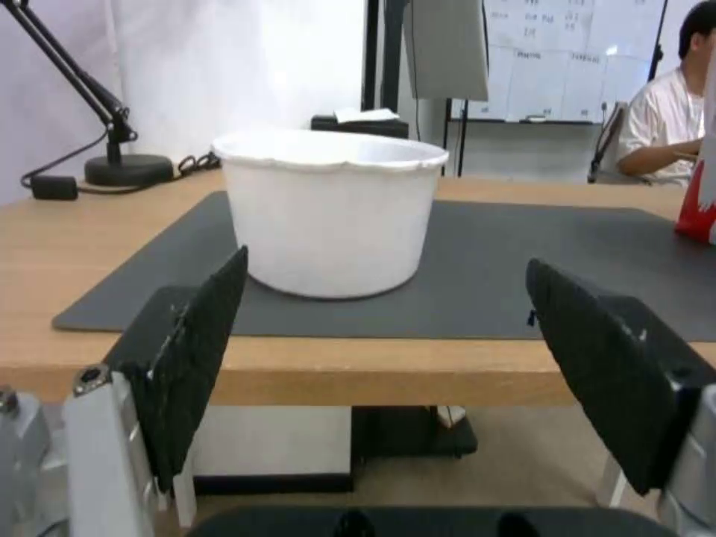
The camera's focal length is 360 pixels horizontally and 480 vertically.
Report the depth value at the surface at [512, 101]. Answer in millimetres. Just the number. 2789
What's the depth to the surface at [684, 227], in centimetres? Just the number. 55.7
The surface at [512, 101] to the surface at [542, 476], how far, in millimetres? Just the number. 2239
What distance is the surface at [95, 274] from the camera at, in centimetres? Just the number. 36.6
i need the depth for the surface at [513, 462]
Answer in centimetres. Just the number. 128.8
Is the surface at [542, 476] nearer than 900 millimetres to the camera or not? no
